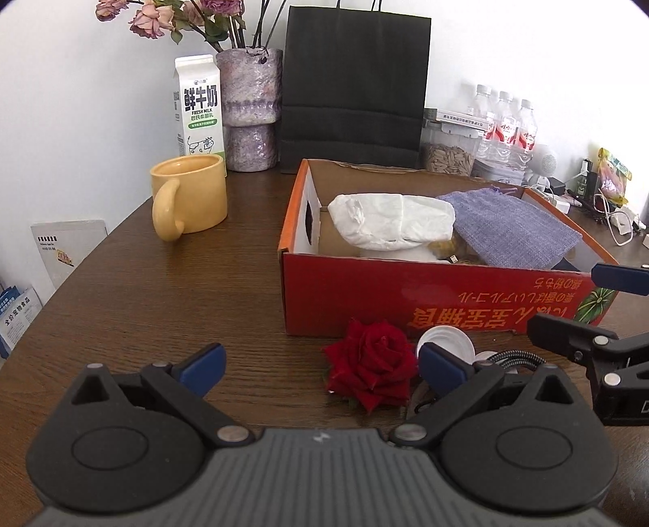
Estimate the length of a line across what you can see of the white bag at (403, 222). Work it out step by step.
Actual size ≈ 10.2 cm
Opposite edges: (333, 222), (454, 222)
Size in the image = 454 − 333 = 121 px
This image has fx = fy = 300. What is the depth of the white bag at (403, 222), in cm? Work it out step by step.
Depth = focal length × actual size / size in the image = 300 × 10.2 / 121 = 25.3 cm
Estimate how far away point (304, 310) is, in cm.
19.7
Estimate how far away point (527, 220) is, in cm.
23.8
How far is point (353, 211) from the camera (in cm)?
24.8
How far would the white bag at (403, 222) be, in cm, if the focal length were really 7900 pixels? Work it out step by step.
Depth = focal length × actual size / size in the image = 7900 × 10.2 / 121 = 666.0 cm
